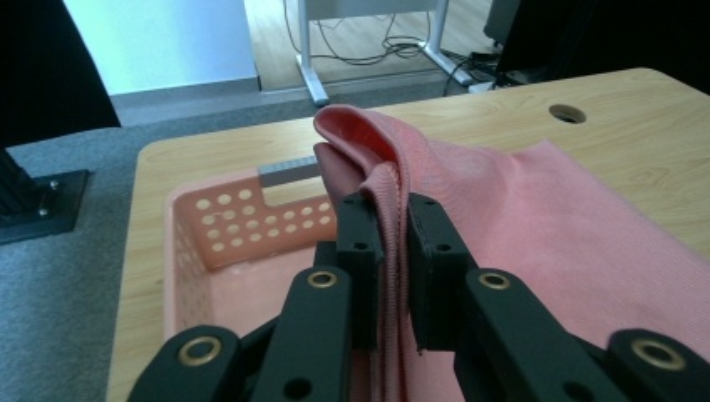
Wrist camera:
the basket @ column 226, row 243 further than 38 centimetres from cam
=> no
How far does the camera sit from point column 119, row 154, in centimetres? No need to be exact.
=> It's about 143 centimetres away.
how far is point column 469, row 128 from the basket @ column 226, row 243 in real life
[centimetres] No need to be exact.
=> Straight line: 33 centimetres.
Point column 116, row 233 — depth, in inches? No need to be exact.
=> I'd estimate 45 inches.
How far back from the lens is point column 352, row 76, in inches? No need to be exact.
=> Looks like 75 inches.
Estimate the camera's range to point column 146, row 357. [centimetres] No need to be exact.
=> I'd say 25 centimetres.
